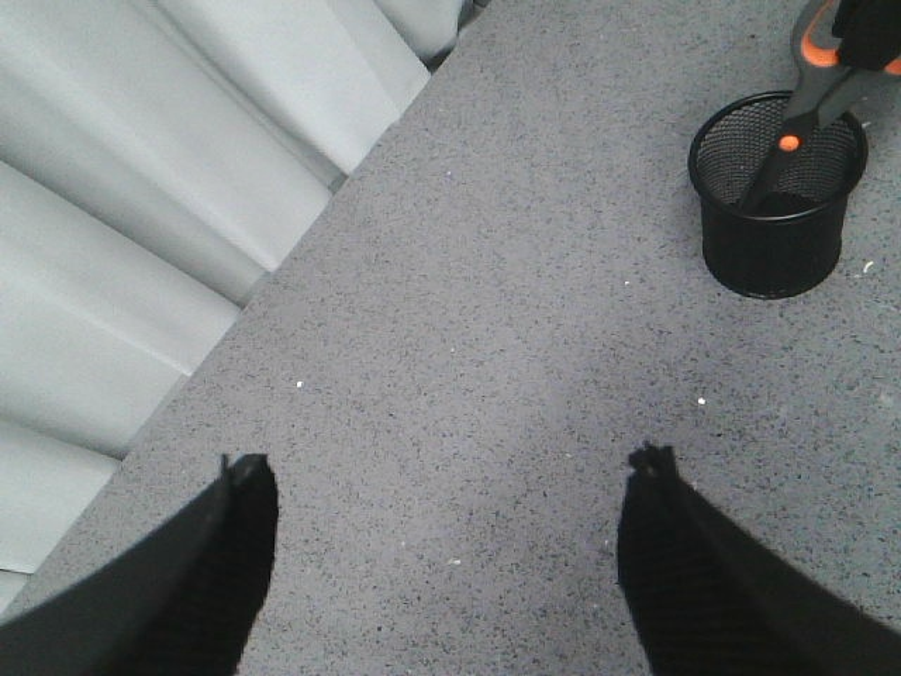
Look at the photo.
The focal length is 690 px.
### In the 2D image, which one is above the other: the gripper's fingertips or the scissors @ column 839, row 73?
the scissors @ column 839, row 73

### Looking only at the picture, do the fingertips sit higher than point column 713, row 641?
yes

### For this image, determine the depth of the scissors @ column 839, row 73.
approximately 34.0 centimeters

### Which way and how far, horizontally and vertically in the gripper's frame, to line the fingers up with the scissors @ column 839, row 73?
19.2 centimeters to the right, then 6.0 centimeters up

